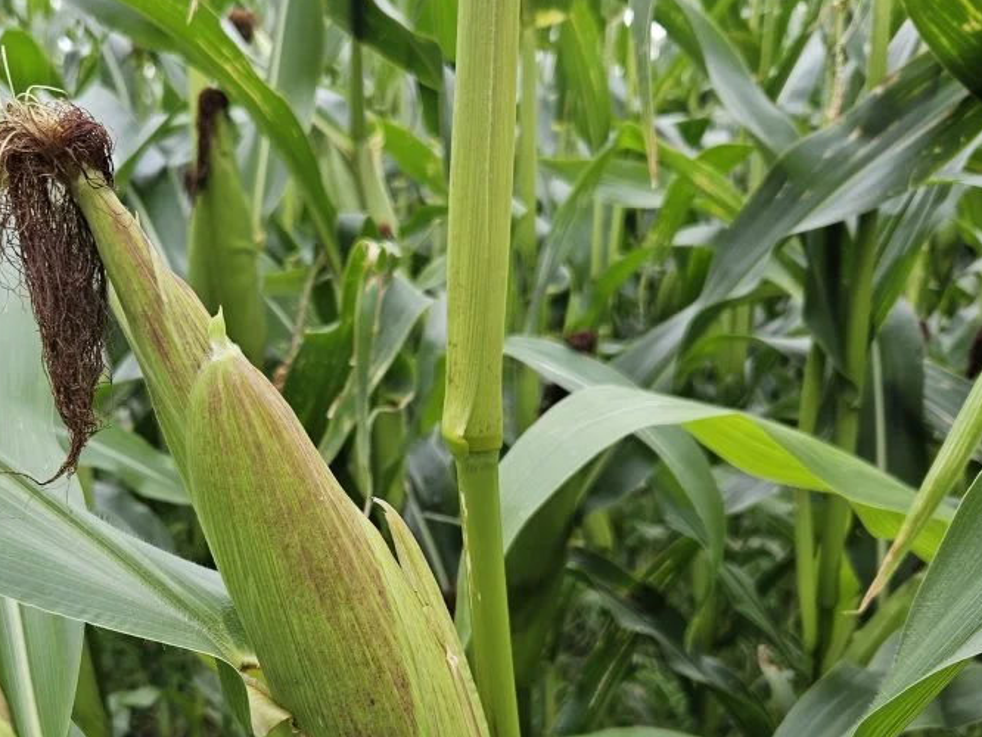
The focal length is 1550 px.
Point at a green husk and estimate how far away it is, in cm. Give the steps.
Pixel: (224, 230)
Endpoints: (202, 89), (252, 361)
Size in the image = √((252 − 202)² + (361 − 89)²) = 277 px
Real size ≈ 18.1 cm
Depth = focal length × real size ÷ size in the image = 1550 × 18.1 ÷ 277 = 101.3 cm
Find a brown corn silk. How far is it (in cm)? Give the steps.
Pixel: (56, 246)
Endpoints: (31, 100), (74, 469)
Size in the image = √((74 − 31)² + (469 − 100)²) = 371 px
Real size ≈ 14.1 cm
Depth = focal length × real size ÷ size in the image = 1550 × 14.1 ÷ 371 = 58.9 cm
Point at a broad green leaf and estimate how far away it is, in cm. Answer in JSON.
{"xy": [27, 428], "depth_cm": 72.6}
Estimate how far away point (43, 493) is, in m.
0.601
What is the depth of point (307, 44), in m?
1.057
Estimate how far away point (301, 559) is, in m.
0.554
